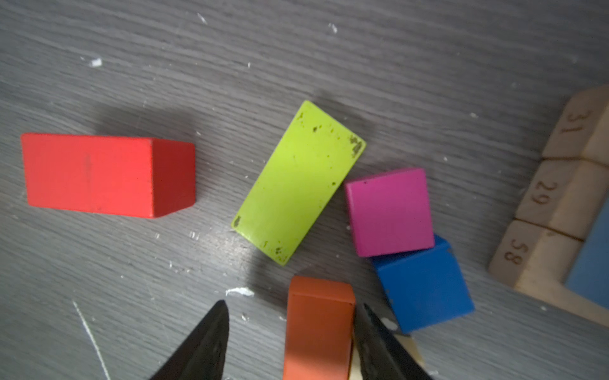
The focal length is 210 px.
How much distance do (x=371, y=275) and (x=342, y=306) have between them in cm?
2.3

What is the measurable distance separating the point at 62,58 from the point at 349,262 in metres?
0.184

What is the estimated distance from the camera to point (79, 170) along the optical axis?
8.8 centimetres

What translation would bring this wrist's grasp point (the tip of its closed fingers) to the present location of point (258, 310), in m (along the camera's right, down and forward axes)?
(-0.018, 0.010, 0.021)

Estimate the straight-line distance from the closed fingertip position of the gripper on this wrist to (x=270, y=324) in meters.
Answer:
0.029

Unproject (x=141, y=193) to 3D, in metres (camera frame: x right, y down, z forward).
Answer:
(-0.061, 0.001, 0.085)

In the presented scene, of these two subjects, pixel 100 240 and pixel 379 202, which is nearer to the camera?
pixel 379 202

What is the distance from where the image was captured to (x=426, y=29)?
86 millimetres

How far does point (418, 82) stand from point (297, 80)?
0.170 ft

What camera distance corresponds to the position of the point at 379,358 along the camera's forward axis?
0.067m

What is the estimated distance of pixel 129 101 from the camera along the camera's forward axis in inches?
4.43

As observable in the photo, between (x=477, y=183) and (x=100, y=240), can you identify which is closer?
(x=477, y=183)

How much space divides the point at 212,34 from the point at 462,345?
7.13 inches

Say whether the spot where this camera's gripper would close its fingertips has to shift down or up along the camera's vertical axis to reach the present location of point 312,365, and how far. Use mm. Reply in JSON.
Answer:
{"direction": "down", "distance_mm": 21}

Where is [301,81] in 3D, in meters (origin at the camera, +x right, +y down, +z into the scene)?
(0.003, -0.047, 0.097)

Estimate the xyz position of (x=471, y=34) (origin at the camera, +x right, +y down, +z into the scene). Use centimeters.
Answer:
(7.0, -5.8, 8.4)

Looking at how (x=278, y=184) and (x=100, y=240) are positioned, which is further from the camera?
(x=100, y=240)

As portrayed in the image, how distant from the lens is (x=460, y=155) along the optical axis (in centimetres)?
9.0

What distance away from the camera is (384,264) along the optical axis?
0.283 ft

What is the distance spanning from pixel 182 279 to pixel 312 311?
77 millimetres

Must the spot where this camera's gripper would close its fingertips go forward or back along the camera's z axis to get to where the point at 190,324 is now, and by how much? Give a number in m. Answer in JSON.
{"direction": "forward", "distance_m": 0.029}

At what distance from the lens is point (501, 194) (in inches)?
3.54

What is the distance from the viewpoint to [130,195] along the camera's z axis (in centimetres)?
8.6

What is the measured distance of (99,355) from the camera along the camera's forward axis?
5.44 inches

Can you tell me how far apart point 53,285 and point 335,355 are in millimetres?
179
